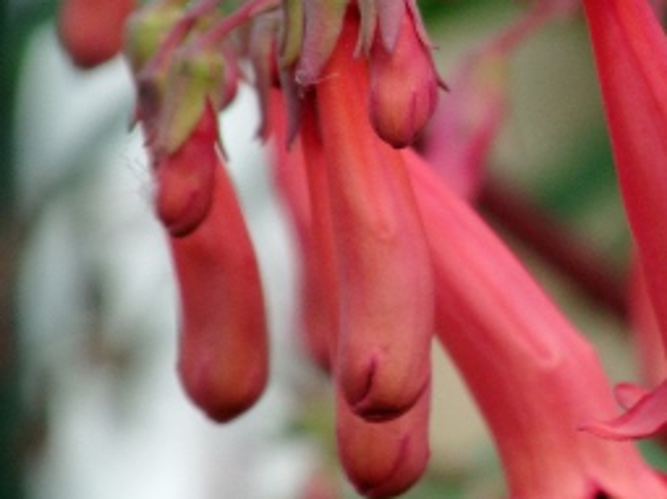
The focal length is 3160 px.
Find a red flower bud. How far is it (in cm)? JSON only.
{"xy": [375, 246], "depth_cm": 20.9}
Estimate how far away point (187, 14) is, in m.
0.224
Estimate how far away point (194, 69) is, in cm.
22.0
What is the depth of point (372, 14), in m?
0.211
